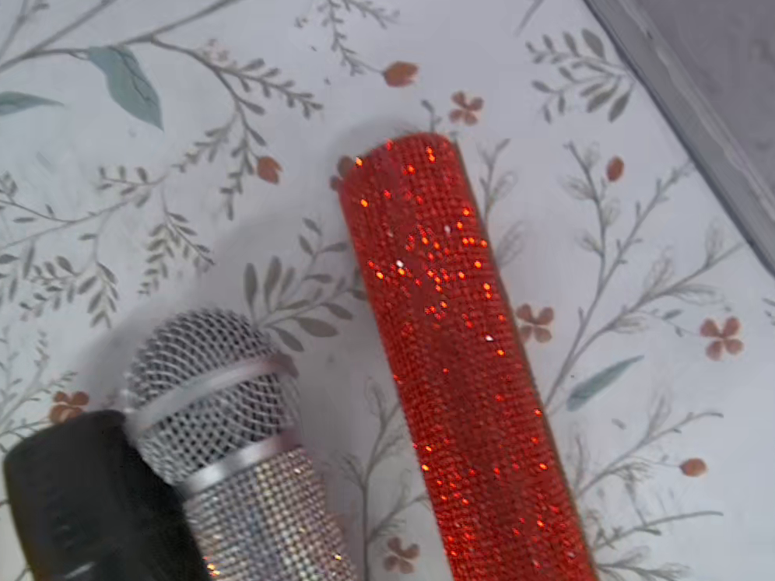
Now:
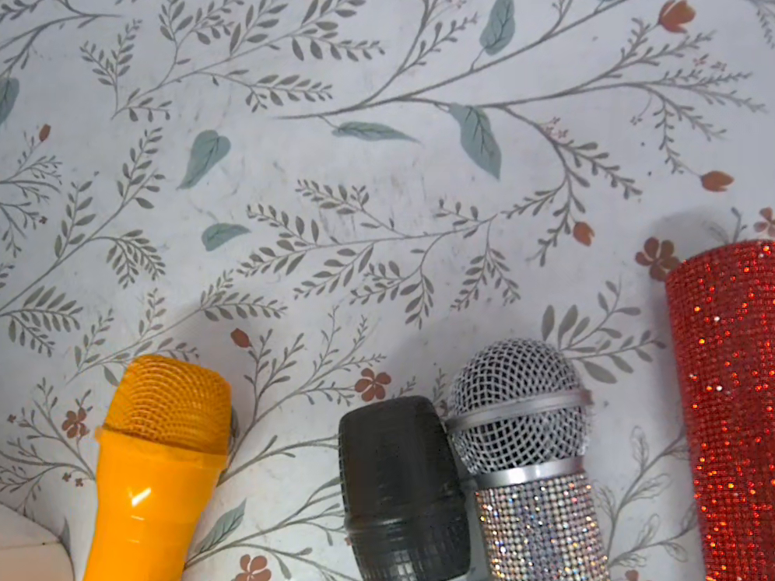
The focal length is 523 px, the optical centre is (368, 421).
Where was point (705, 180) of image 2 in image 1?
[388, 75]
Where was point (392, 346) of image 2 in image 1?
[82, 358]
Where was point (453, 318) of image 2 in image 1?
[144, 306]
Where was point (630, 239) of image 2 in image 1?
[321, 164]
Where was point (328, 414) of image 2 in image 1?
hidden
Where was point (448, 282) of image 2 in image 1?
[130, 265]
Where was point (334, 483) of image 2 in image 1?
hidden
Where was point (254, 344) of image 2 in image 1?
out of view
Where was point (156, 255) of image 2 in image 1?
out of view
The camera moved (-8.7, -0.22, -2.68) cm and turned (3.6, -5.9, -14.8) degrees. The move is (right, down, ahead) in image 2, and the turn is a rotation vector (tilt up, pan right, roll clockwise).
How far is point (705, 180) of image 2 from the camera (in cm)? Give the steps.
Match in image 1: (388, 75)
Lens distortion: small, but non-square pixels can throw off triangulation
Estimated depth ≈ 21.9 cm
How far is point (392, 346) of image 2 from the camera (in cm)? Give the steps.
Match in image 1: (82, 358)
Lens distortion: small
Without the rotation = (82, 358) rotated by (-3.6, 5.9, 14.8) degrees = (170, 333)
Parallax in x = 170 − 392 = -222 px
Pixels from centre = 170 − 368 = -198 px
Depth = (focal length × move right − pixels from centre × move ahead) ÷ parallax = (523 × (-8.7) − (-198) × (-2.68)) ÷ (-222) = (-4550.1 − 530.64) ÷ (-222) = -5080.74 ÷ (-222) = 22.9 cm
